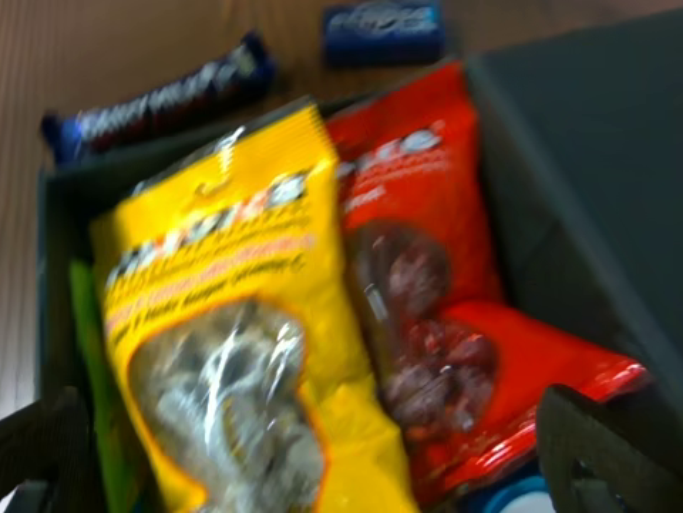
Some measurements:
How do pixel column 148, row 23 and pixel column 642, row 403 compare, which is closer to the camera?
pixel column 642, row 403
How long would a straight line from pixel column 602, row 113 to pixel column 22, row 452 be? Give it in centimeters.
20.6
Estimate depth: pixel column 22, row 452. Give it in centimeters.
7.3
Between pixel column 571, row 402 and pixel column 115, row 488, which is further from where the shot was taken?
pixel column 115, row 488
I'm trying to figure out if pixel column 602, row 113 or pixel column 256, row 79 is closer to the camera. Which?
pixel column 602, row 113
